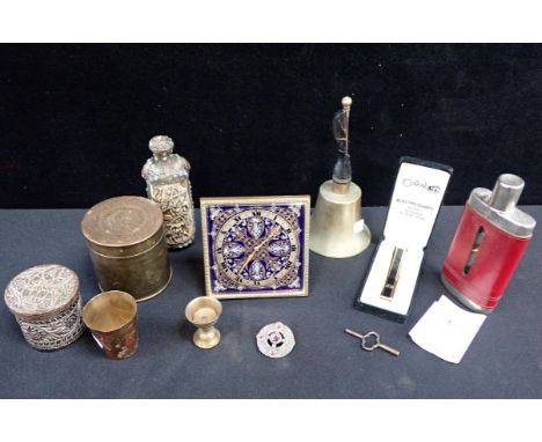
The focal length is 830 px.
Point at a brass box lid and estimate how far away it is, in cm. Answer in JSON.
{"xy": [122, 222], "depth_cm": 94.8}
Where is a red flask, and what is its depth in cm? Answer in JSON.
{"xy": [488, 244], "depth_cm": 92.8}
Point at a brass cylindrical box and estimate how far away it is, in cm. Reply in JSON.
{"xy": [127, 245], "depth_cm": 92.2}
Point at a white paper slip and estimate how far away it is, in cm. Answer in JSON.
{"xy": [446, 330], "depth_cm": 94.1}
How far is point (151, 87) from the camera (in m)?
1.017
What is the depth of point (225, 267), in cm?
96.7
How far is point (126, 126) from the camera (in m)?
1.052
